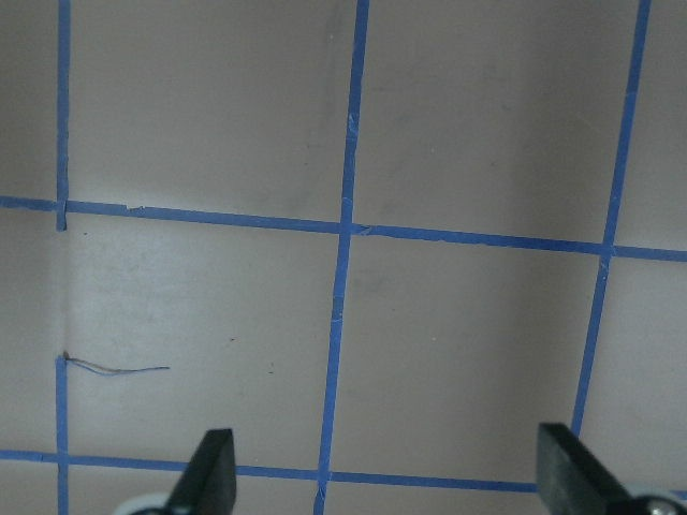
**Depth-wise, which is further back, point [623, 394] or point [213, 458]?**
Point [623, 394].

**Depth-wise, which is further back, point [452, 74] or point [581, 477]?**
Point [452, 74].

**How far from point [213, 458] is point [47, 353]? In mm, please. No need to be exact.**
Approximately 406 mm.

